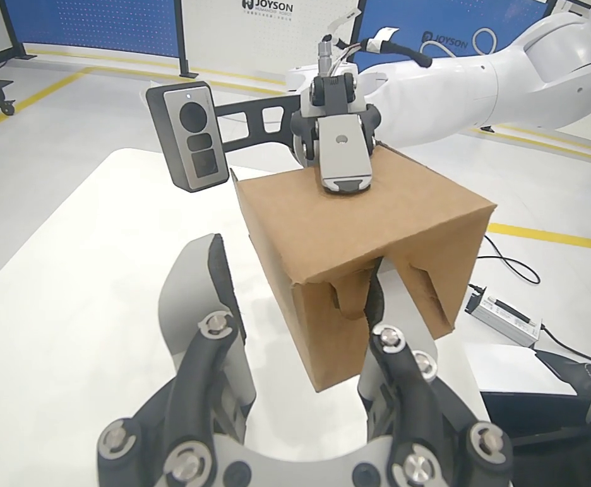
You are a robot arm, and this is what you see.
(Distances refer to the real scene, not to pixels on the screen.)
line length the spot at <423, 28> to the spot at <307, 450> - 304 centimetres.
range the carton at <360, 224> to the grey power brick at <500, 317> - 131 centimetres.
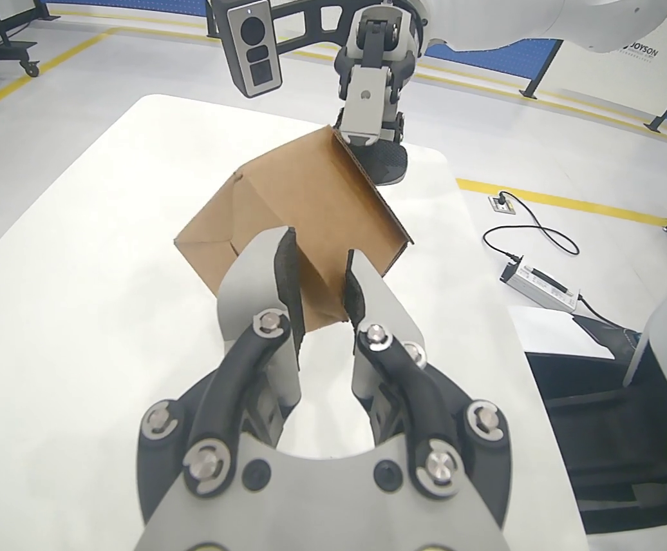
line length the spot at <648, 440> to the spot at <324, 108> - 205 centimetres.
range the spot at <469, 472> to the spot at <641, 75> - 421 centimetres.
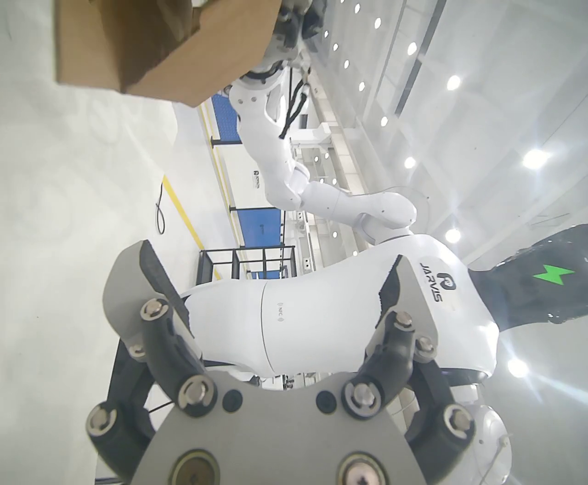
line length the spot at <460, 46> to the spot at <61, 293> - 522 centimetres.
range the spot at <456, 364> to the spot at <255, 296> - 38 centimetres.
